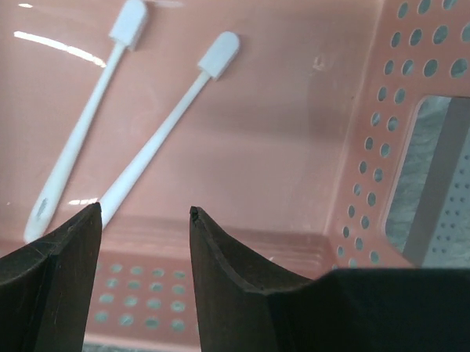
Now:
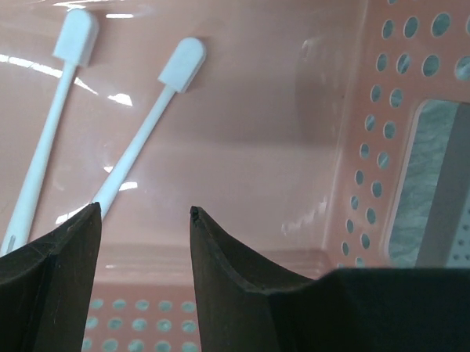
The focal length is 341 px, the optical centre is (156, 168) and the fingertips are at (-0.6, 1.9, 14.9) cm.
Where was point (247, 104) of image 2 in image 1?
[269, 97]
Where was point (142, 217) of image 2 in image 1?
[164, 192]
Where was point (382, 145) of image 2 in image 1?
[385, 137]
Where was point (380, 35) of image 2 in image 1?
[389, 44]
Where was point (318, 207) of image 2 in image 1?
[322, 195]
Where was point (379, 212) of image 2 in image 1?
[379, 196]
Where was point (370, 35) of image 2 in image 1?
[380, 45]
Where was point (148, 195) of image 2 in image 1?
[172, 172]
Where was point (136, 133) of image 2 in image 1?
[170, 113]
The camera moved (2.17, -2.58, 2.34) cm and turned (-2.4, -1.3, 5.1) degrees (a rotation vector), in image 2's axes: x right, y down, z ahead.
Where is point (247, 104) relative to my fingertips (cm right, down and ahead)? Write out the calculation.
Same point in image 1: (269, 97)
Lens distortion: small
Corrected for the turn = (269, 97) rotated by (2.4, 1.3, -5.1) degrees = (271, 71)
Disparity in y = 71 - 104 = -33 px
Pixels from centre = 71 - 168 = -97 px
Depth = (focal length * move down - pixels from centre * move ahead) / disparity = (341 * (-2.58) - (-97) * 2.34) / (-33) = (-879.78 - (-226.98)) / (-33) = -652.8 / (-33) = 19.8 cm
Right of the camera = (x - centre x) * depth / focal length = (247 - 156) * 19.8 / 341 = 5.3 cm
Down from the camera = (y - centre y) * depth / focal length = (104 - 168) * 19.8 / 341 = -3.7 cm
From the fingertips = (right, down, depth) - fingertips = (5.3, -3.7, 19.8) - (-0.6, 1.9, 14.9) = (5.9, -5.6, 4.9) cm
Would the fingertips close on that exact spot? no
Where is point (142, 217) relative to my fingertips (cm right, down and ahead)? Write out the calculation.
Same point in image 1: (164, 192)
Lens distortion: small
Corrected for the turn = (164, 192) rotated by (2.4, 1.3, -5.1) degrees = (173, 177)
Disparity in y = 177 - 217 = -40 px
Pixels from centre = 177 - 168 = 9 px
Depth = (focal length * move down - pixels from centre * move ahead) / disparity = (341 * (-2.58) - 9 * 2.34) / (-40) = (-879.78 - 21.06) / (-40) = -900.84 / (-40) = 22.5 cm
Right of the camera = (x - centre x) * depth / focal length = (142 - 156) * 22.5 / 341 = -0.9 cm
Down from the camera = (y - centre y) * depth / focal length = (217 - 168) * 22.5 / 341 = 3.2 cm
From the fingertips = (right, down, depth) - fingertips = (-0.9, 3.2, 22.5) - (-0.6, 1.9, 14.9) = (-0.3, 1.3, 7.6) cm
Would the fingertips close on that exact spot? no
